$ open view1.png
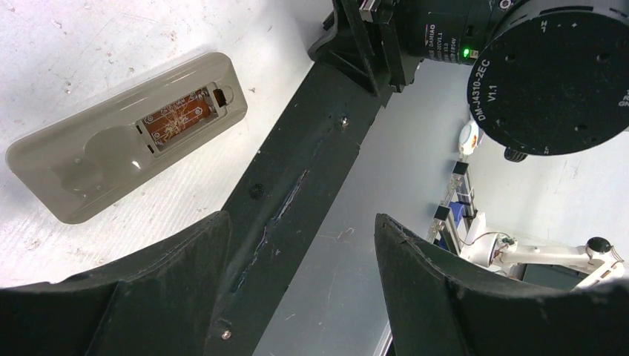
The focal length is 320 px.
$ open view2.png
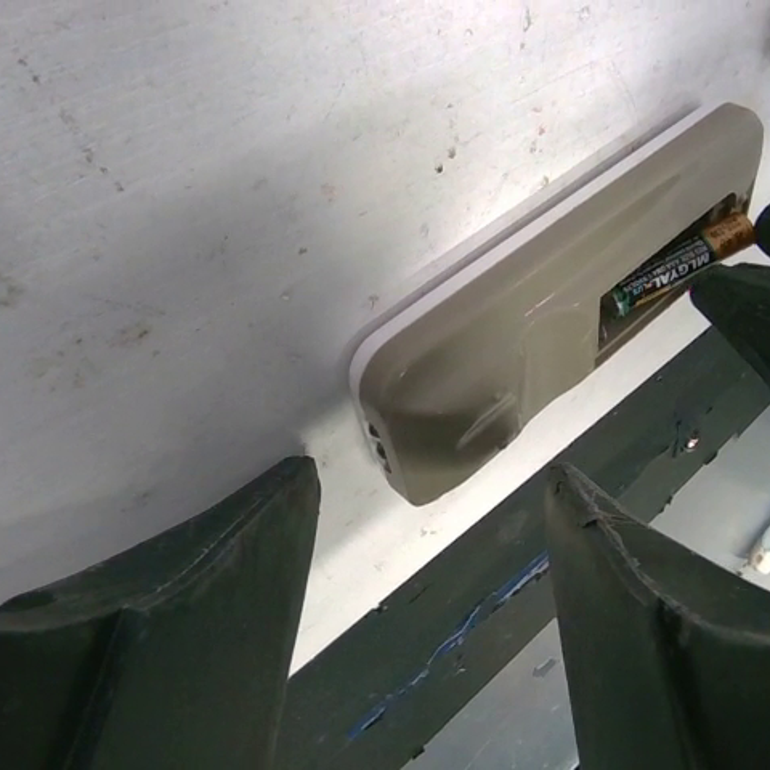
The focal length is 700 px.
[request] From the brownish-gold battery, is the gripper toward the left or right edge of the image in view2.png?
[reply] left
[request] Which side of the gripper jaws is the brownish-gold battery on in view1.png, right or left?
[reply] left
